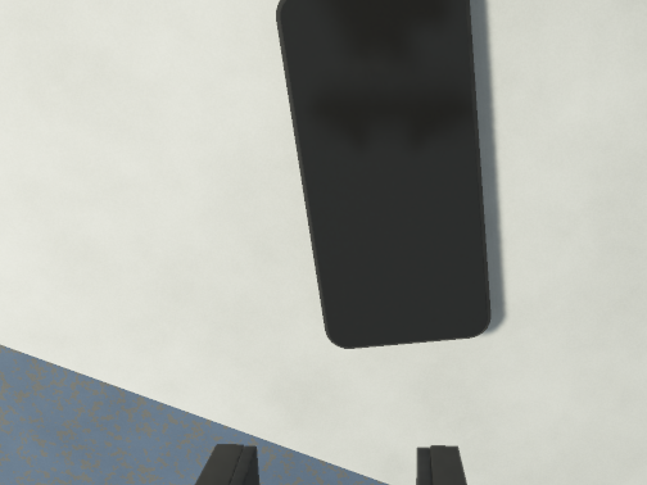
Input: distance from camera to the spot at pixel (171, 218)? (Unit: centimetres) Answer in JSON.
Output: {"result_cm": 28.8}
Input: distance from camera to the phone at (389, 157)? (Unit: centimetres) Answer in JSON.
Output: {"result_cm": 26.0}
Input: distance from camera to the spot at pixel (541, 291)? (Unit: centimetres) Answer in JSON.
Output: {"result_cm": 28.0}
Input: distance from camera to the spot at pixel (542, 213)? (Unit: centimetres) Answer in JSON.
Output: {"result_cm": 26.8}
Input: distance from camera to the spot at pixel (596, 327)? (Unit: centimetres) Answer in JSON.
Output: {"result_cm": 28.2}
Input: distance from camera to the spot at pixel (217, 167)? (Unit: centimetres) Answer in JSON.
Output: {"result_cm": 27.8}
